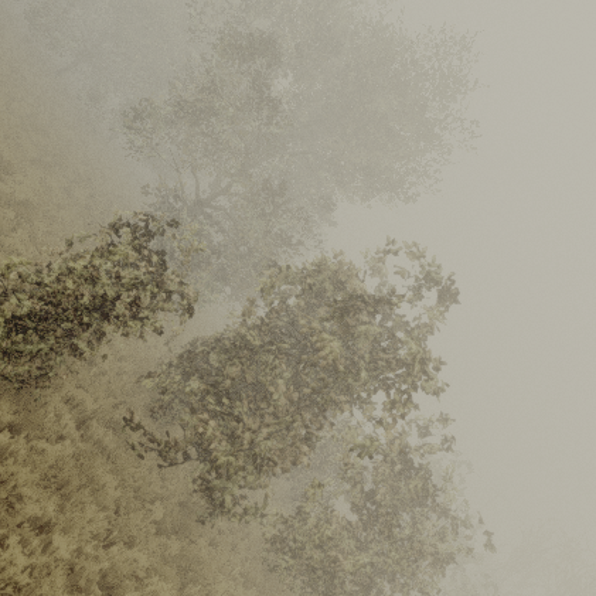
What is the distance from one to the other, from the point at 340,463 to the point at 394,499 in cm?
703

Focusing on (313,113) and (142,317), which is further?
(313,113)

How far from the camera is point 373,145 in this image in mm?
21385

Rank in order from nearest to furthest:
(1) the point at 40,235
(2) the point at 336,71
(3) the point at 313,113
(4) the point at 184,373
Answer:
(4) the point at 184,373
(1) the point at 40,235
(2) the point at 336,71
(3) the point at 313,113

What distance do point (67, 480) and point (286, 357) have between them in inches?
178

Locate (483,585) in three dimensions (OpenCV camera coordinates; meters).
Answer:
(9.41, 14.55, 23.46)

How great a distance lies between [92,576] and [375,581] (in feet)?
25.0

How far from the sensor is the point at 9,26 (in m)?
29.3

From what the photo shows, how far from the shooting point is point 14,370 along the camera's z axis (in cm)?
646

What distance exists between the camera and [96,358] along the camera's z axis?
11.2 m

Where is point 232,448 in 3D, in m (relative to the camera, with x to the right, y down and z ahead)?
(-1.31, 2.99, 9.17)

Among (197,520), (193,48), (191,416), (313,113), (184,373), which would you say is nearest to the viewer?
(191,416)

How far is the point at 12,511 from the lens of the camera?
6348 mm

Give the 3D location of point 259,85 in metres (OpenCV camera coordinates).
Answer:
(-1.35, -7.51, 15.75)

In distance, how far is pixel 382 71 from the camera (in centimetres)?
1927

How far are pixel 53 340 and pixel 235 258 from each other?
1305cm

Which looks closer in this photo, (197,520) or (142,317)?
(142,317)

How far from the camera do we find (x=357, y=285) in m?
8.82

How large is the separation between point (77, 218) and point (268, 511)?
12502 millimetres

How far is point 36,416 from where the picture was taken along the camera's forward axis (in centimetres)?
753

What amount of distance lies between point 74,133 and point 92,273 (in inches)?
928

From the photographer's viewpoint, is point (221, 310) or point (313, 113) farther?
point (221, 310)

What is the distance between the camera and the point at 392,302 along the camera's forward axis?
7371mm
